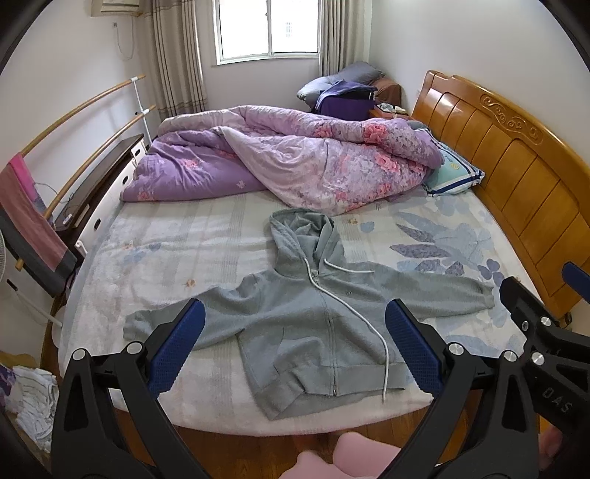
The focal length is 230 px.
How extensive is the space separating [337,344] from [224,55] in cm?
354.6

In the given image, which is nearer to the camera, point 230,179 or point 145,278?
point 145,278

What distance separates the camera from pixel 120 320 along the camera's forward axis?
0.571 meters

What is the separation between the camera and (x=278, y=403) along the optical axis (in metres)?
0.440

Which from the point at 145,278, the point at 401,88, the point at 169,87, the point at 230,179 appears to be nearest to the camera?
the point at 145,278

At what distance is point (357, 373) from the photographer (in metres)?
0.485

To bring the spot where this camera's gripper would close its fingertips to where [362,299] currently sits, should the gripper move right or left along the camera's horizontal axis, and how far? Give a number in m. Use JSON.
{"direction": "right", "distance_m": 0.203}

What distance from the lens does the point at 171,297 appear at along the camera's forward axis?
2.115 feet

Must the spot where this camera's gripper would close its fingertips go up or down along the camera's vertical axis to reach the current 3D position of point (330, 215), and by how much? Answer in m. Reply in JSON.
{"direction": "up", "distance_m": 0.137}

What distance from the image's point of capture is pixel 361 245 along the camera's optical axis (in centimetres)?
77.4

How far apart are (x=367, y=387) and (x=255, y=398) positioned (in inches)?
10.86

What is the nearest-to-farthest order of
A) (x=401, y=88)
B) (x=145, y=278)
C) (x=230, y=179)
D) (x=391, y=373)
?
1. (x=391, y=373)
2. (x=145, y=278)
3. (x=230, y=179)
4. (x=401, y=88)

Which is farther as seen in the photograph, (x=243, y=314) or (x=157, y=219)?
(x=157, y=219)

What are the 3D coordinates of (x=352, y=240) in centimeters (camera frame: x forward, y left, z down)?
(79.3, -21.2, -0.6)

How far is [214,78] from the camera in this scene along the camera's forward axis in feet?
8.293

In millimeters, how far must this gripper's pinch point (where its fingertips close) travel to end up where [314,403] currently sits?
472

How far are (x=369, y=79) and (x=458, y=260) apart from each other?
223.6 cm

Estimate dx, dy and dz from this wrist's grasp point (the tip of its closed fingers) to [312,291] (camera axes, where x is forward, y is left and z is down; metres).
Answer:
(0.521, -0.057, 0.109)

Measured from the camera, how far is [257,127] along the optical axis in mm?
1259

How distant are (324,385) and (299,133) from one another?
1082 millimetres

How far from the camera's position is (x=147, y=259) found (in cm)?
74.7

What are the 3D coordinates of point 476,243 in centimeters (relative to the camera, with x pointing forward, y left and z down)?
(72.2, -77.0, 0.6)

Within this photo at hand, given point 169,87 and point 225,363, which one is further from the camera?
point 169,87

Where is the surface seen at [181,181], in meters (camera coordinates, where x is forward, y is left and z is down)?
(0.941, 0.512, -0.279)

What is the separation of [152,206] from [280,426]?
1.047m

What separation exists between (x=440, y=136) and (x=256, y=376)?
1629 mm

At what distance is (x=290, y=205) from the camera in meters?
0.895
